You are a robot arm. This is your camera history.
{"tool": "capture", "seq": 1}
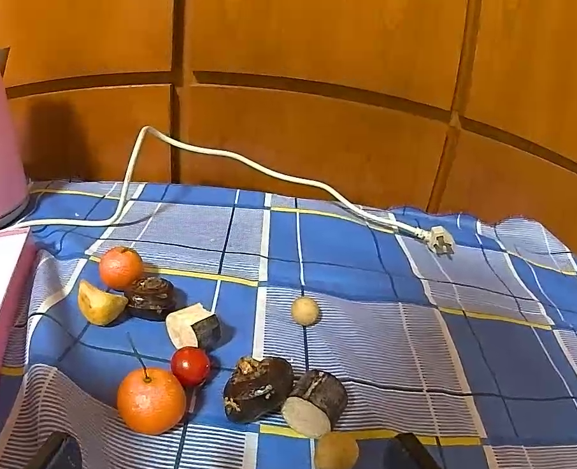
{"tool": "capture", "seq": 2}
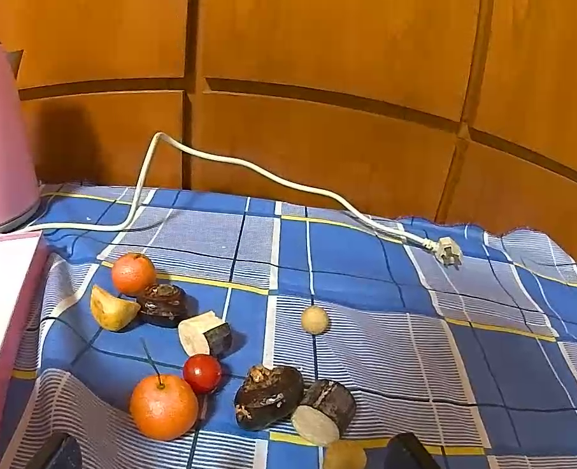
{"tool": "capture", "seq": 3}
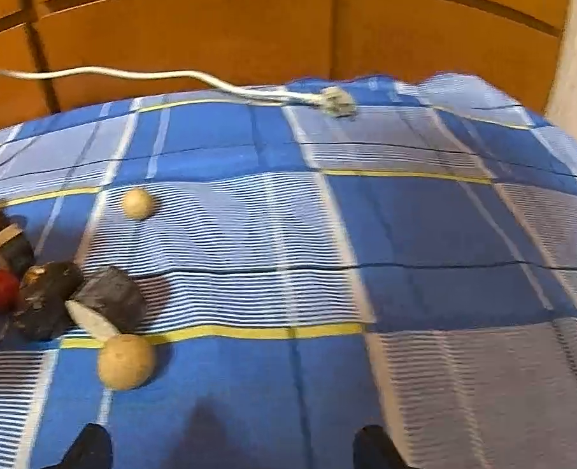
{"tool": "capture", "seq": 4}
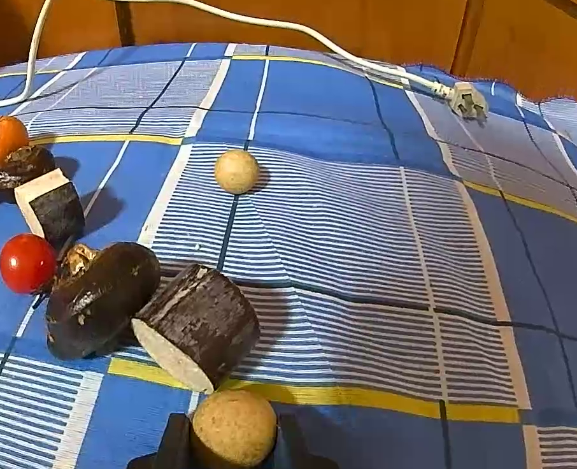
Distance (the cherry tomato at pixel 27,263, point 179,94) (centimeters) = 20.1
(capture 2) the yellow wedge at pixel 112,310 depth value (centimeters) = 26.7
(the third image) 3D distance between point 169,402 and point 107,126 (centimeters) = 34.3
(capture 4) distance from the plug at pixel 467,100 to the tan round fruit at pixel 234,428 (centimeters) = 33.6
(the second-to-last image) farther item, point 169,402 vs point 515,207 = point 515,207
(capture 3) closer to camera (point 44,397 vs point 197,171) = point 44,397
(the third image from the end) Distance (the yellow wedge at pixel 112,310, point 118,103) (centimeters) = 36.1
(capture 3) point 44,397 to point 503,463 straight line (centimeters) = 22.5
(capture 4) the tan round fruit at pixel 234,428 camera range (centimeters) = 9.8
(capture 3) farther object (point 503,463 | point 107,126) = point 107,126
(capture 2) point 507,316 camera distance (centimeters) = 39.7
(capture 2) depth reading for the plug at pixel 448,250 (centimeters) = 47.2
